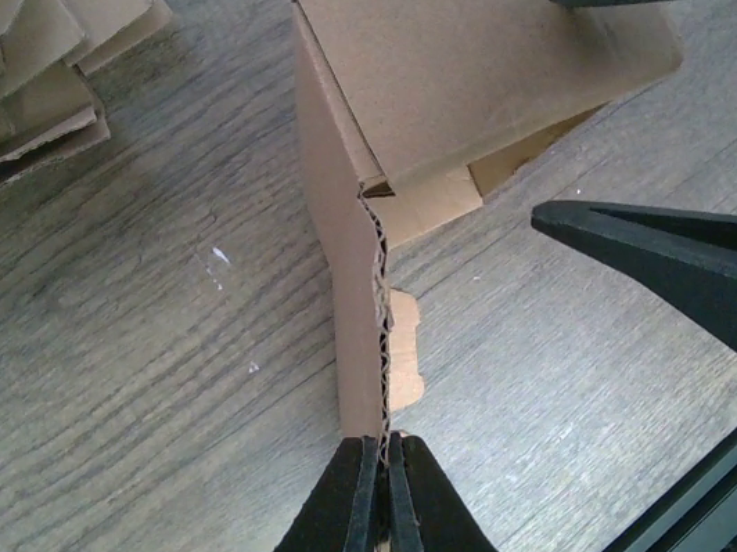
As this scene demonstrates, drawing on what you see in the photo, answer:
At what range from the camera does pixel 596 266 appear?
319mm

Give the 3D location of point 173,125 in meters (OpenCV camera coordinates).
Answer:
(-0.108, -0.084, 0.302)

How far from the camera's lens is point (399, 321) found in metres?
0.303

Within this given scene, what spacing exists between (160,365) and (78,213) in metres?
0.093

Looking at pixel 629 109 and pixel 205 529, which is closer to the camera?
pixel 205 529

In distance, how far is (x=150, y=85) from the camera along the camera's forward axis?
0.303 metres

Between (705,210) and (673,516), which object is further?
(705,210)

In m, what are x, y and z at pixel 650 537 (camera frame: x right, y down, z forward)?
(0.162, 0.150, 0.306)

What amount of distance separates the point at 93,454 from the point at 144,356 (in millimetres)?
55

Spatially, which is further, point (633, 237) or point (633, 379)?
point (633, 379)

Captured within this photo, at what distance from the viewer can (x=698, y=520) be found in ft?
1.015

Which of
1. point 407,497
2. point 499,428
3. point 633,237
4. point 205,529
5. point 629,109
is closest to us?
point 407,497

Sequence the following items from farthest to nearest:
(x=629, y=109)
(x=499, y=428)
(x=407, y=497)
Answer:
(x=629, y=109) > (x=499, y=428) > (x=407, y=497)

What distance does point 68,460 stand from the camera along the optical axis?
28.0 cm

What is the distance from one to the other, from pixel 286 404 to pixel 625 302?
0.676ft

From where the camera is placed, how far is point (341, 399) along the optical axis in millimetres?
280

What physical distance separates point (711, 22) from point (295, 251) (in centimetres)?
30.7

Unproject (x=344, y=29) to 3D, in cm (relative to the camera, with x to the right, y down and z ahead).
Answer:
(-0.6, -5.7, 12.5)

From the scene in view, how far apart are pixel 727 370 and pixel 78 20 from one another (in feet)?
1.367

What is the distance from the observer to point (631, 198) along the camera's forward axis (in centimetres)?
32.6

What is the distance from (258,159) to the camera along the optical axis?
30.5 cm

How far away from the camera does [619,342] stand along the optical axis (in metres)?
0.316

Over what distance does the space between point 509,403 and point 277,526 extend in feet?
0.466
